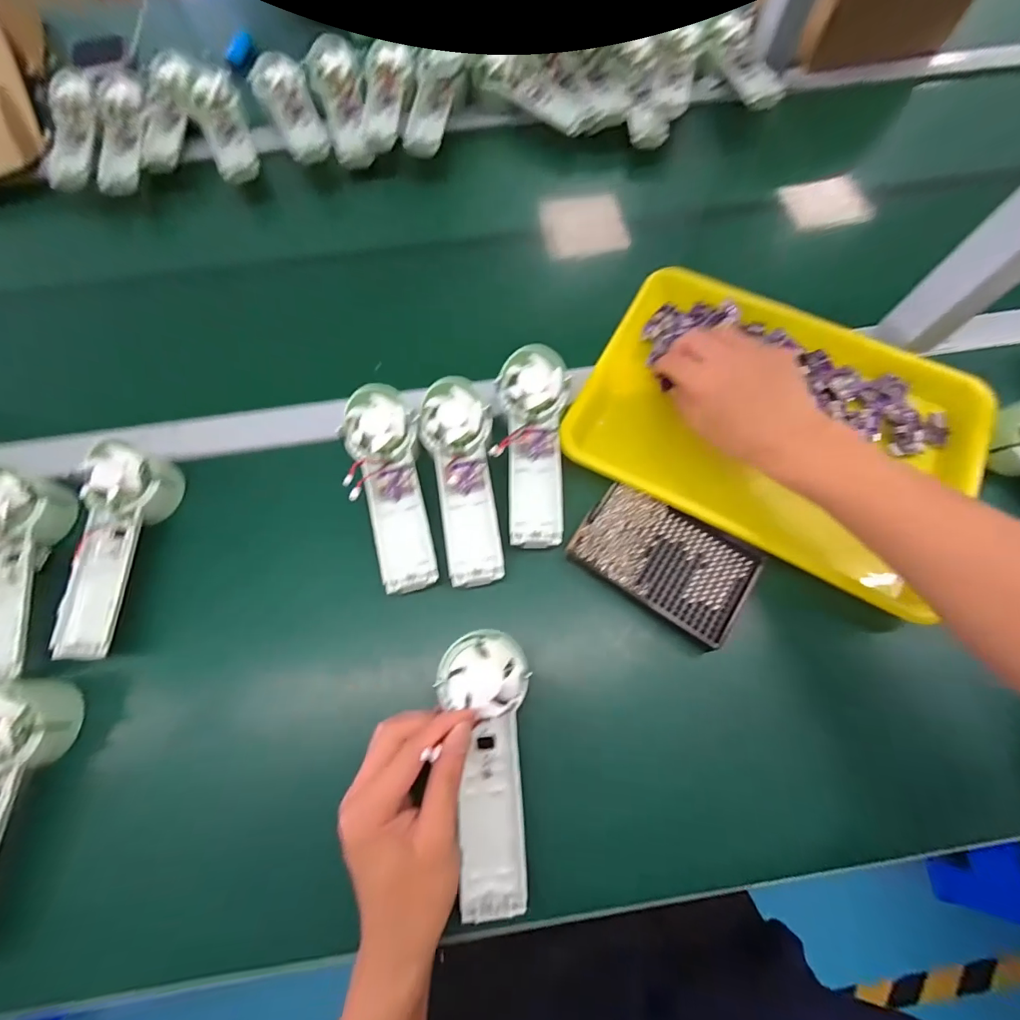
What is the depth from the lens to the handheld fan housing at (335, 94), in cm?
55.3
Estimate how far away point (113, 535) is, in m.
0.35
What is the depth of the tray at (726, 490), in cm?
42.8
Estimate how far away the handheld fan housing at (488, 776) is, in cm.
31.1
